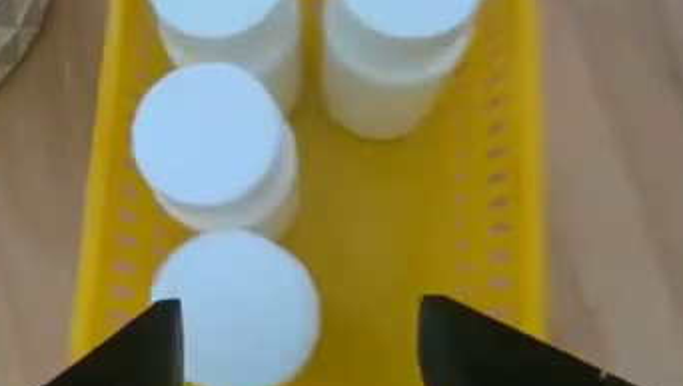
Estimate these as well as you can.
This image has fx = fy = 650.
Need the farther of the surface at <314, 319> and the surface at <370, 379> from the camera.
the surface at <370, 379>
Distance from camera to the surface at <620, 31> minus distance to the surface at <42, 347>: what is it?
The surface at <620, 31> is farther by 3.4 centimetres.
Depth to the surface at <658, 315>, please.
About 21.8 centimetres from the camera.
What's the as-the-crow-flies distance from the surface at <658, 315> to the surface at <42, 347>?
Straight line: 19.9 centimetres.
